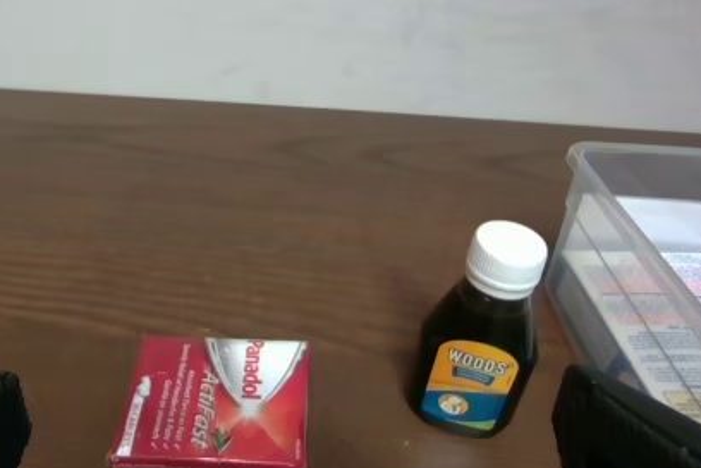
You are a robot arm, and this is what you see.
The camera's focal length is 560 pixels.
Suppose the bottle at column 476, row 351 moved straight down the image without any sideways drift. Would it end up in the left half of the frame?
No.
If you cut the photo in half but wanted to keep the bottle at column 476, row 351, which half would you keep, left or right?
Right.
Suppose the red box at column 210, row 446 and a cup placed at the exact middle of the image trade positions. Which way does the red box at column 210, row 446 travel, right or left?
Right.
